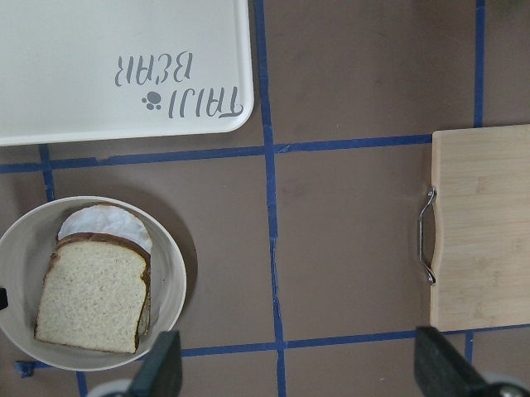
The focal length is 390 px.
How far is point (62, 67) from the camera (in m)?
0.400
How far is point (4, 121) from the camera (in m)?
0.408
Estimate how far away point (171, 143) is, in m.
0.423
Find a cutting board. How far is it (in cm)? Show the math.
Position in the image: (481, 165)
Opposite edges: (479, 128), (479, 327)
Span in pixels = 327 - 128 = 199 px
True span ≈ 23.7 cm
Depth = focal length * true span / span in pixels = 390 * 23.7 / 199 = 46.4 cm
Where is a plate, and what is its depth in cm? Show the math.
Position in the image: (28, 241)
Opposite edges: (93, 196), (93, 370)
Span in pixels = 370 - 196 = 174 px
True span ≈ 19.3 cm
Depth = focal length * true span / span in pixels = 390 * 19.3 / 174 = 43.3 cm
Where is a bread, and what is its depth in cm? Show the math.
Position in the image: (96, 280)
Opposite edges: (86, 348), (106, 234)
Span in pixels = sqrt((106 - 86)^2 + (348 - 234)^2) = 116 px
True span ≈ 12.9 cm
Depth = focal length * true span / span in pixels = 390 * 12.9 / 116 = 43.4 cm
